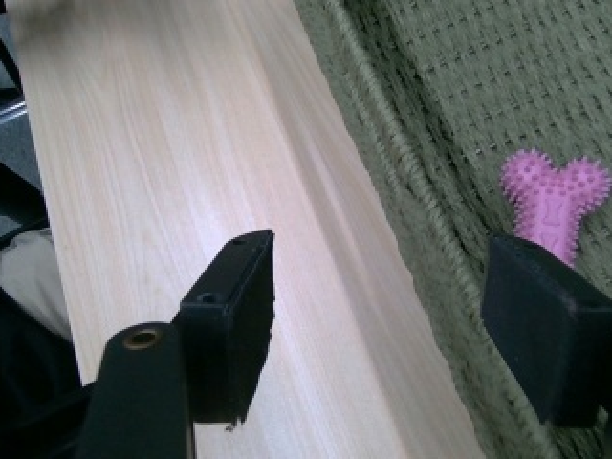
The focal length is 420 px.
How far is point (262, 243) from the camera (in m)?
0.095
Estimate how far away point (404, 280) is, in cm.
26.1
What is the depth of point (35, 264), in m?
0.391
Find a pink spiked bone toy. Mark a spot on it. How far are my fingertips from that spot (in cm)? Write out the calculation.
Where the fingertips would meet: at (370, 253), depth ≈ 11.2 cm
Pink spiked bone toy: at (553, 196), depth ≈ 22.6 cm
Forward = object depth − fingertip depth = 22.6 − 11.2 = 11.4 cm
Right of the fingertips ≈ 10.9 cm
Down from the fingertips ≈ -2.5 cm
Total distance = √(forward² + right² + down²) = √(11.4² + 10.9² + (-2.5)²) = 16.0 cm
